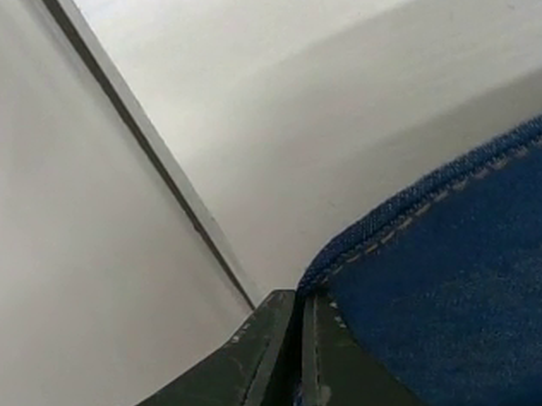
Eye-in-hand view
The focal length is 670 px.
Prompt: the point at (484,244) or the point at (467,24) nearer to camera
(A) the point at (467,24)
(B) the point at (484,244)
Response: A

Prompt: the point at (510,237) or the point at (388,352) nearer to camera
(A) the point at (510,237)
(B) the point at (388,352)
Response: A

Prompt: Need depth of the point at (386,48) from the camera.
(A) 0.172 metres
(B) 0.623 metres
(C) 0.327 metres
Response: A

